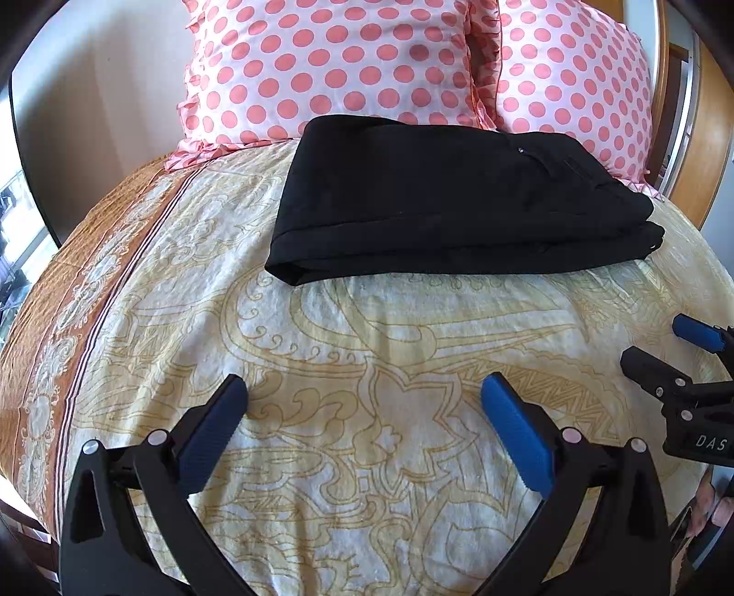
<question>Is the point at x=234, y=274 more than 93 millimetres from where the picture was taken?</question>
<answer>yes</answer>
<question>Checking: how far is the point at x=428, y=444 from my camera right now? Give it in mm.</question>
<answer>98 millimetres</answer>
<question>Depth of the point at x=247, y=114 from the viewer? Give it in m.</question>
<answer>0.297 metres</answer>
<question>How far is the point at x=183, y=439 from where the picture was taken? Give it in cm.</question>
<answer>6.4 centimetres</answer>
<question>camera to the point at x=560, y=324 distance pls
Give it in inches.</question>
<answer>5.2 inches</answer>
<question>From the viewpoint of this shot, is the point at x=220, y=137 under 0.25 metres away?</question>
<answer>no</answer>
